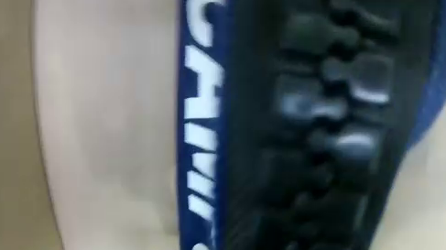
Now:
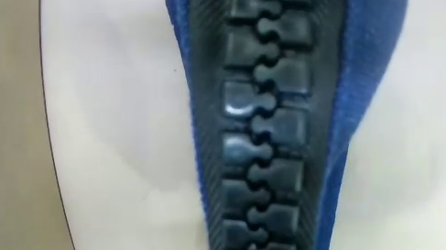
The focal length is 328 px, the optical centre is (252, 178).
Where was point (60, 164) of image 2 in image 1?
[46, 134]
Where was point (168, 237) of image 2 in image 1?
[160, 224]
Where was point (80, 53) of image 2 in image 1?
[75, 9]
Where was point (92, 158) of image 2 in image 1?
[81, 130]
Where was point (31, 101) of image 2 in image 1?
[16, 61]
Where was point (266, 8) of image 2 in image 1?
moved
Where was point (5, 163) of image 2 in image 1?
out of view
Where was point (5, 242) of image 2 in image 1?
out of view
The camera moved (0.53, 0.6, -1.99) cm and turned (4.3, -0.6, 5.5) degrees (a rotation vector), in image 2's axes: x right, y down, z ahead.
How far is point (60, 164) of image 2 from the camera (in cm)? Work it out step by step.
Match in image 1: (46, 134)
Lens distortion: too large to triangulate
Depth ≈ 15.4 cm
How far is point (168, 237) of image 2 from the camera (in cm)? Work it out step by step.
Match in image 1: (160, 224)
Lens distortion: small
Without the rotation = (160, 224) rotated by (-4.3, 0.6, -5.5) degrees = (168, 258)
Parallax in y = 258 - 237 = 21 px
Pixels from centre = 258 - 178 = 80 px
Depth = (focal length · move down - pixels from centre · move ahead) / parallax = (328 · 0.6 - 80 · (-1.99)) / 21 = (196.8 - (-159.2)) / 21 = 356 / 21 = 17.0 cm
